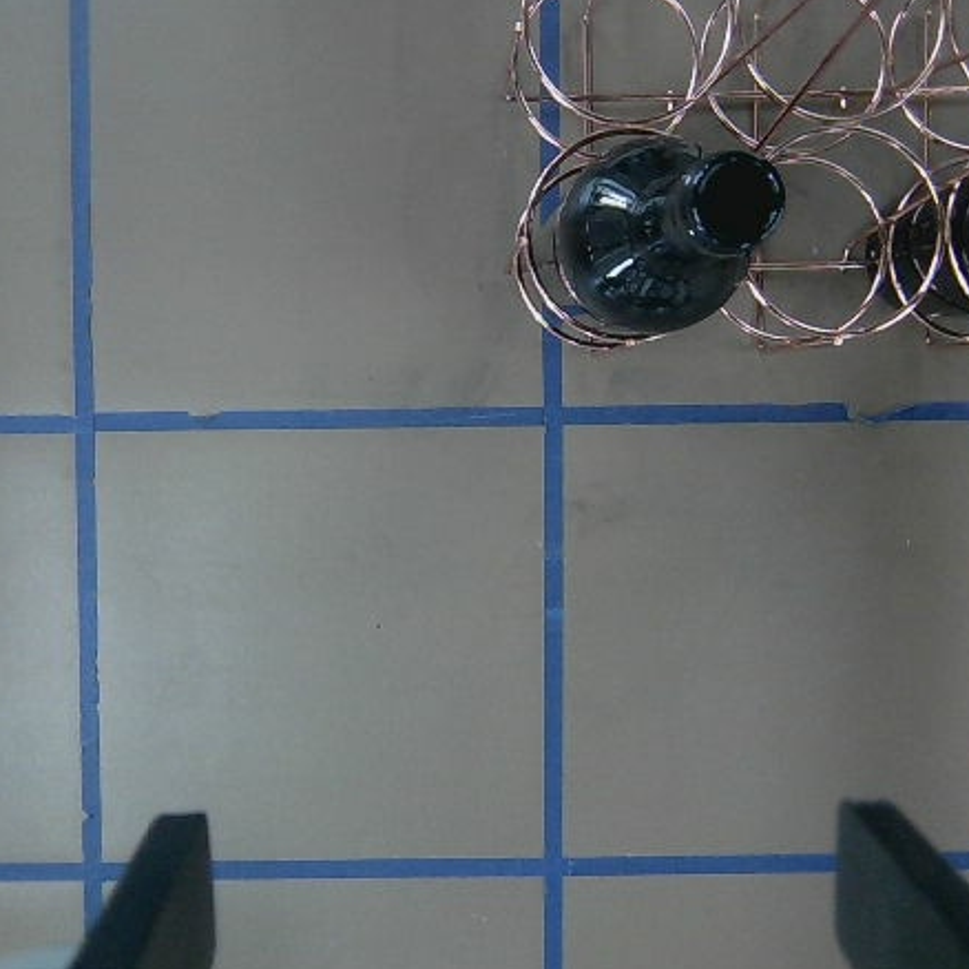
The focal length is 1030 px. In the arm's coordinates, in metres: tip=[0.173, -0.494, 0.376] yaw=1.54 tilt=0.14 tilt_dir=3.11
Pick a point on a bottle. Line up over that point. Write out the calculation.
Bottle: pixel (669, 213)
Where the gripper would land: (467, 579)
Gap right in the image: about 0.058 m
Gap up in the image: about 0.131 m
Image right, in the arm's axes = (cos(yaw), sin(yaw)) = (cos(1.54), sin(1.54)) = (0.031, 1.000)
Image up, in the arm's axes = (-sin(yaw), cos(yaw)) = (-1.000, 0.031)
Move = gap right * image right + gap up * image up = 0.058 * (0.031, 1.000) + 0.131 * (-1.000, 0.031) = (-0.129, 0.062) m
New position = tip + move = (0.173, -0.494) + (-0.129, 0.062) = (0.044, -0.432) m
Length of the move = sqrt((-0.129)^2 + 0.062^2) = 0.143 m
Lined up already (within 0.02 m)? 0.143 >= 0.02, so no
